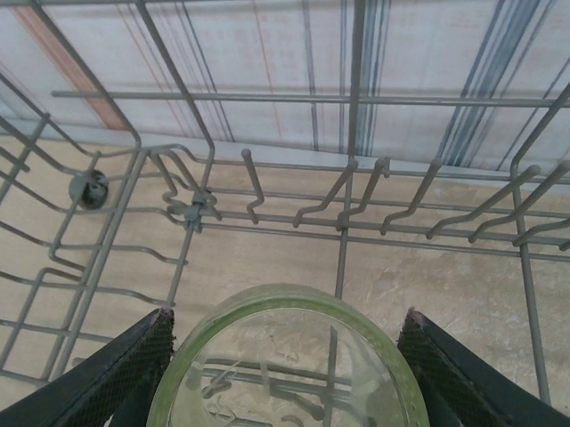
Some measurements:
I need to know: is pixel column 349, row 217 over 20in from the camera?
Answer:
No.
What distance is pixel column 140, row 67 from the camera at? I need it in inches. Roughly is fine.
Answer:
~12in.
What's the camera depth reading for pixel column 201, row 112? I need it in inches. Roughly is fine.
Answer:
~13in.
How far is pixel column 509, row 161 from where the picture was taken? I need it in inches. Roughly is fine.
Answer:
~11in.
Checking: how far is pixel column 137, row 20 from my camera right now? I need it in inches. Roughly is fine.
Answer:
~10in.
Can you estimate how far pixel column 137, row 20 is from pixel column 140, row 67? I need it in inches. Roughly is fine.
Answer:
~2in.
